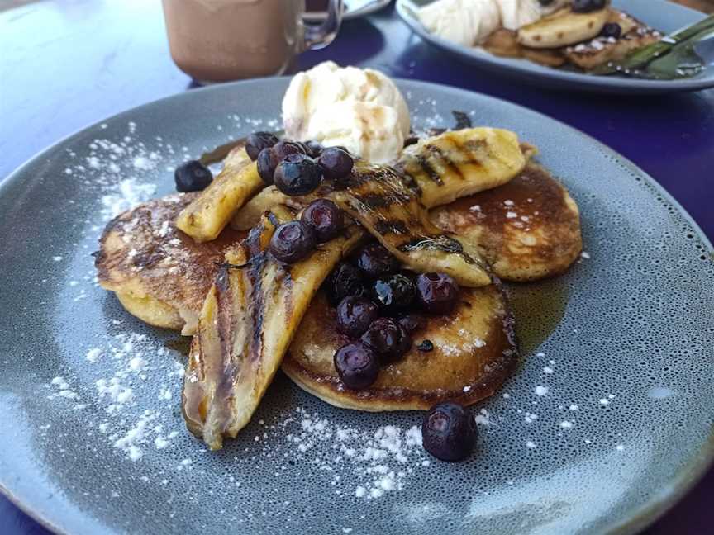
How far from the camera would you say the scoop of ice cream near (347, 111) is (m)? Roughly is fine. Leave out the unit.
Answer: 0.46
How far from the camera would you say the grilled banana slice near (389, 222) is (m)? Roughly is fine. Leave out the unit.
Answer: 0.39
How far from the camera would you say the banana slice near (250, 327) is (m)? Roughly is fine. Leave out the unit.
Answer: 0.35
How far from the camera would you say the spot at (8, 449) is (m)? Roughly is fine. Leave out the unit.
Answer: 0.32
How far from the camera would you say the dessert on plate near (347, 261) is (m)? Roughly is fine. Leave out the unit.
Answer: 0.38
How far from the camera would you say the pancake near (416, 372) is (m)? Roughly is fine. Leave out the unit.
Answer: 0.36
